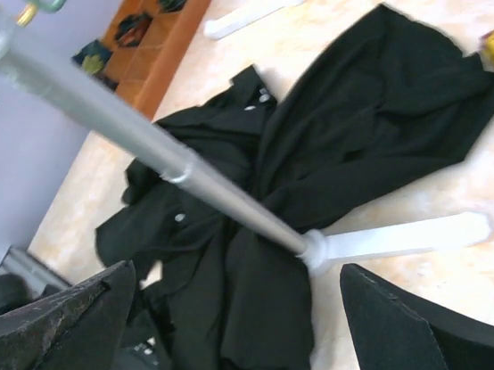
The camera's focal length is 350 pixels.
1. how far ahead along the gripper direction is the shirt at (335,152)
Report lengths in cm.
About 25.0 cm.
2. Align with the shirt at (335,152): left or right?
Pretty sure it's right.
